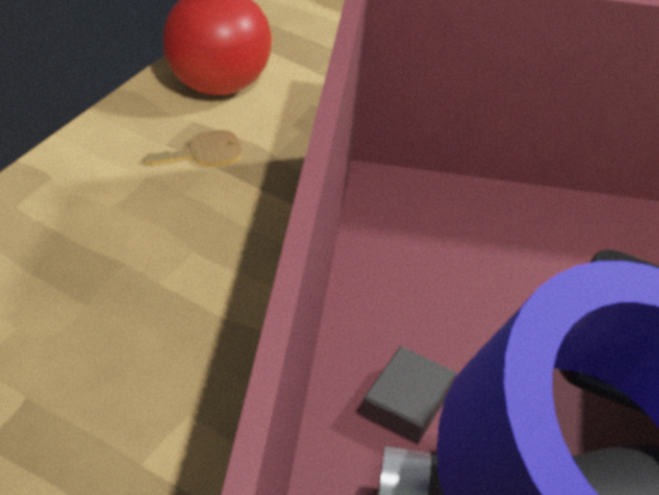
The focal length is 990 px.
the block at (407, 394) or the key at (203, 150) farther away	The key.
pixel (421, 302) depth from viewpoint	48 cm.
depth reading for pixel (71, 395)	43 cm.
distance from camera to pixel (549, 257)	51 cm.
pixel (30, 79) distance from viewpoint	82 cm.
